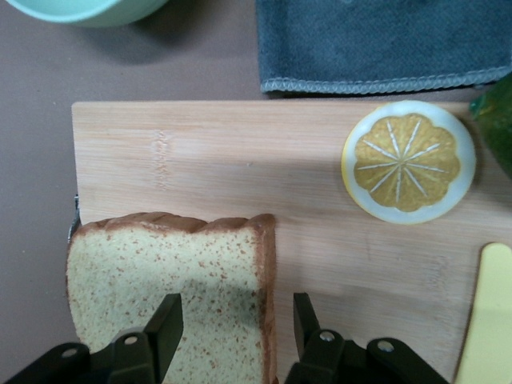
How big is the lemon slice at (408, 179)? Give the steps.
True size ≈ 5.8 cm
Endpoints: (408, 101), (408, 223)
Size in pixels = 223 - 101 = 122 px
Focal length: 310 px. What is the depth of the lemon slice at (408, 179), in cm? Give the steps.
Distance from the camera = focal length × true size / size in pixels = 310 × 5.8 / 122 = 14.7 cm
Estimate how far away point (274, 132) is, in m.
0.167
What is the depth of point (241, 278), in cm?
16.8
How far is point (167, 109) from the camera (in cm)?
18.3
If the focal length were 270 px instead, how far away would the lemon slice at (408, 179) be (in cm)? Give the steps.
Distance from the camera = focal length × true size / size in pixels = 270 × 5.8 / 122 = 12.8 cm
